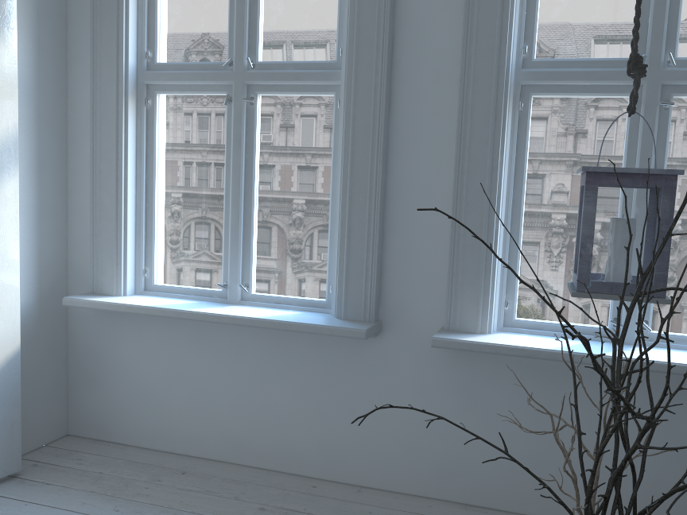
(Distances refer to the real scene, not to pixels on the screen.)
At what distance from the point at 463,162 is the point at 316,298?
913 millimetres

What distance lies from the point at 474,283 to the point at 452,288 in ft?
0.29

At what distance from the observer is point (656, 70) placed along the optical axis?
104 inches

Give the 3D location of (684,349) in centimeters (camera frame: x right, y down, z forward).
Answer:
(131, 35, 267)

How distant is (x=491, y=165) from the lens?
2763 millimetres

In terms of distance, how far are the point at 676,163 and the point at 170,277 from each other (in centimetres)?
228

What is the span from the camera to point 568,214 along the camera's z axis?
2.82 metres

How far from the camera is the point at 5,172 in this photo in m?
2.91

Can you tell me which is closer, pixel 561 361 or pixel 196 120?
pixel 561 361

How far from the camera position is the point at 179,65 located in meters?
3.29

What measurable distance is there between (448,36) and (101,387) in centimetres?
233

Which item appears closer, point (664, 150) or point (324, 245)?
point (664, 150)

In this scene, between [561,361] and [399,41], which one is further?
[399,41]

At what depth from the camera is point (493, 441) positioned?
2.90 metres

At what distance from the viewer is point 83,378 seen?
11.6 feet

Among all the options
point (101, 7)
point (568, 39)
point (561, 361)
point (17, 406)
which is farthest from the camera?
point (101, 7)

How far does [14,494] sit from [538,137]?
102 inches

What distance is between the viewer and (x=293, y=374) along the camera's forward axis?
10.4 feet

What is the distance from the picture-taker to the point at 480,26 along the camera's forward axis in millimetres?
2732

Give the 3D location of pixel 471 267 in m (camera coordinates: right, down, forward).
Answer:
(0.51, 0.04, 2.81)

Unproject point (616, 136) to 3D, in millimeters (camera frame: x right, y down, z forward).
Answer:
(1065, -473, 2739)

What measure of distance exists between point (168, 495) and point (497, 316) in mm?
1553

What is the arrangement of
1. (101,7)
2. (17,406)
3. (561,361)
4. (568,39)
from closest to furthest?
(561,361) < (568,39) < (17,406) < (101,7)
